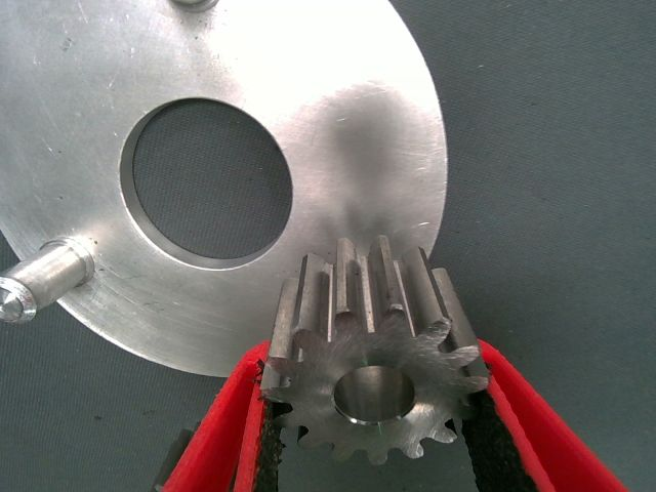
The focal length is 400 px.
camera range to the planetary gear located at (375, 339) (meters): 0.070
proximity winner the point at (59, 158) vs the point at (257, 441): point at (257, 441)
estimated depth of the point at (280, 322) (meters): 0.080
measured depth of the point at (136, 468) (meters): 0.175
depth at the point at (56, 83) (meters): 0.097
